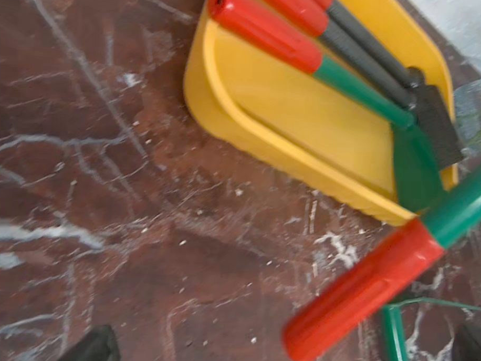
(1) In normalised coordinates running from -1 at the left edge to +1 at the right edge, is the red grip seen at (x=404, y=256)'s horizontal coordinate negative or positive?
Solution: positive
(2) Pulling the red grip to centre it in the picture: is the leading edge its right or left side?
Solution: left
